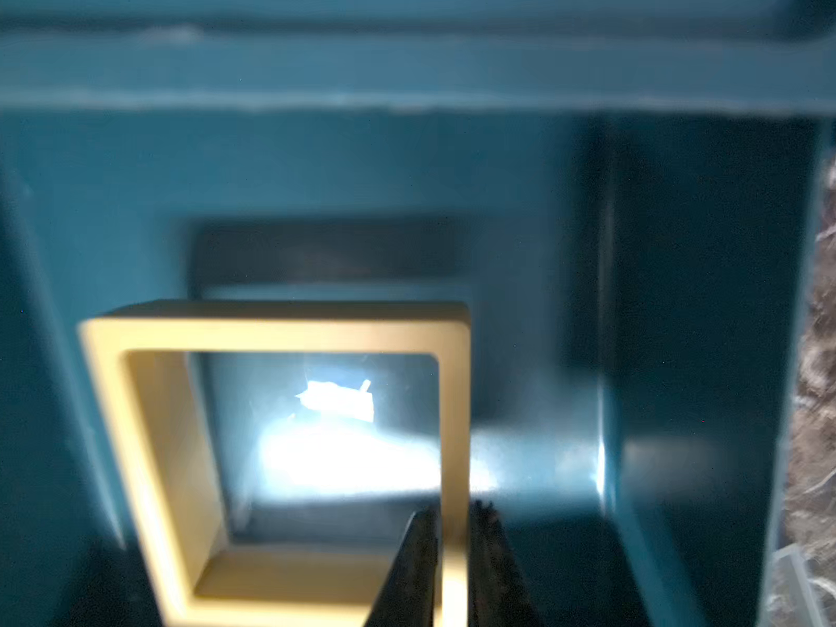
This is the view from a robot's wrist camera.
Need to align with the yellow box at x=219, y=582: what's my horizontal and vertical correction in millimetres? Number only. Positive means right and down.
(-70, +25)
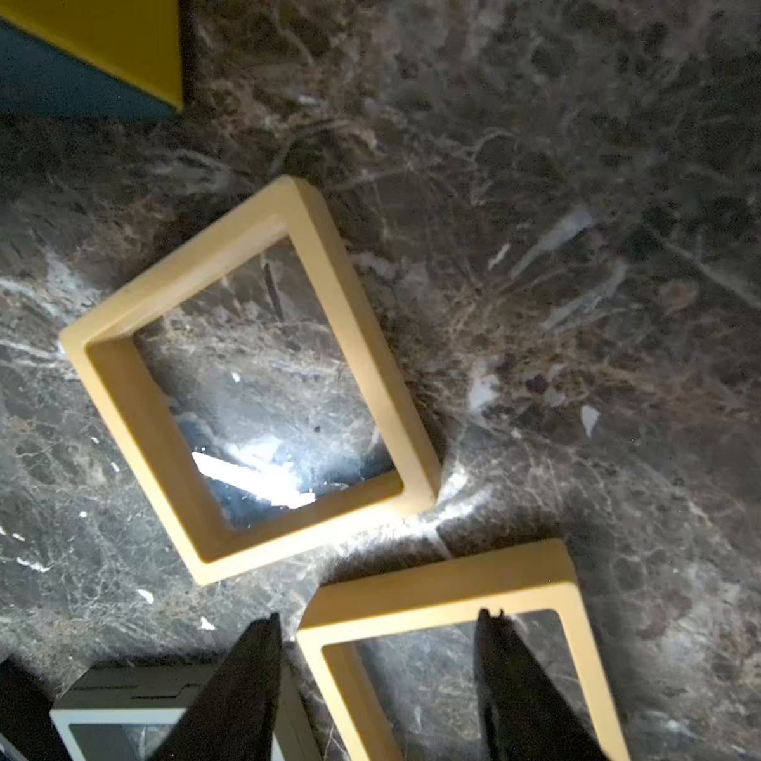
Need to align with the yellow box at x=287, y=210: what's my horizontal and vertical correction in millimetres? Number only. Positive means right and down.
(-22, -78)
